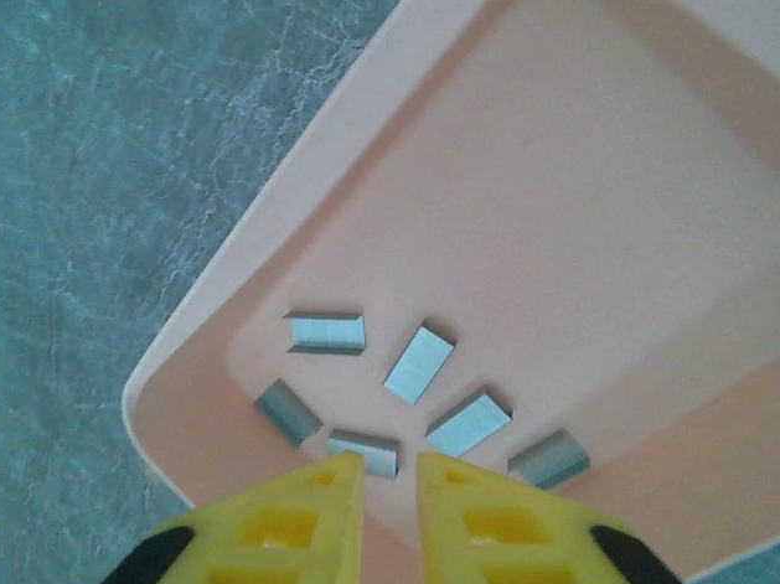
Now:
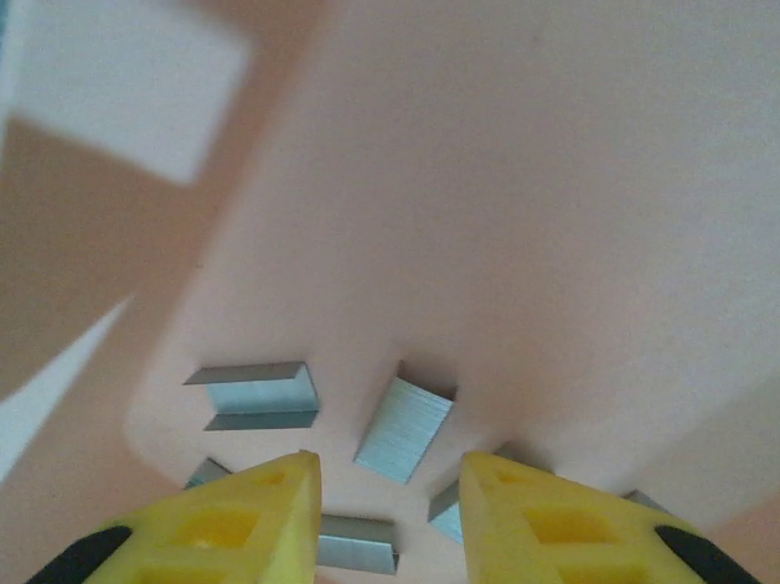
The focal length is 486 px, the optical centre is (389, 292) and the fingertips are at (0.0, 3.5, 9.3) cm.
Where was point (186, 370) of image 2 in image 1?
[281, 311]
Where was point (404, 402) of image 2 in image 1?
[423, 344]
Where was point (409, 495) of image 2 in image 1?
[415, 417]
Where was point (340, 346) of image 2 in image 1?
[387, 304]
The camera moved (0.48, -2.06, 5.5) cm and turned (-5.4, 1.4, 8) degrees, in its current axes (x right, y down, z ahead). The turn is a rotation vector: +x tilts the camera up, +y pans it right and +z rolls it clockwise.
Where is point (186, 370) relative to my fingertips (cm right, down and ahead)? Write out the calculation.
Same point in image 1: (281, 311)
Lens distortion: small
Corrected for the turn = (281, 311) rotated by (5.4, -1.4, -8) degrees = (269, 281)
Shift in y = 281 - 370 = -89 px
Pixels from centre = 281 - 292 = -11 px
Depth = (focal length × move down - pixels from centre × move ahead) / shift = (486 × (-2.06) - (-11) × 5.5) / (-89) = (-1001.16 - (-60.5)) / (-89) = -940.66 / (-89) = 10.6 cm
Right of the camera = (x - centre x) × depth / focal length = (186 - 389) × 10.6 / 486 = -4.4 cm
Down from the camera = (y - centre y) × depth / focal length = (370 - 292) × 10.6 / 486 = 1.7 cm
From the fingertips = (right, down, depth) - fingertips = (-4.4, 1.7, 10.6) - (0.0, 3.5, 9.3) = (-4.4, -1.8, 1.3) cm
Is that point where the fingertips would close? no
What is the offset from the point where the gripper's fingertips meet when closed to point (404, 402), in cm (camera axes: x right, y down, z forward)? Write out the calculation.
Same point in image 1: (423, 344)
Lens distortion: small
Corrected for the turn = (423, 344) rotated by (5.4, -1.4, -8) degrees = (415, 294)
Shift in y = 294 - 402 = -108 px
Pixels from centre = 294 - 292 = 2 px
Depth = (focal length × move down - pixels from centre × move ahead) / shift = (486 × (-2.06) - 2 × 5.5) / (-108) = (-1001.16 - 11) / (-108) = -1012.16 / (-108) = 9.4 cm
Right of the camera = (x - centre x) × depth / focal length = (404 - 389) × 9.4 / 486 = 0.3 cm
Down from the camera = (y - centre y) × depth / focal length = (402 - 292) × 9.4 / 486 = 2.1 cm
From the fingertips = (right, down, depth) - fingertips = (0.3, 2.1, 9.4) - (0.0, 3.5, 9.3) = (0.3, -1.4, 0.1) cm
Is that point where the fingertips would close? maybe
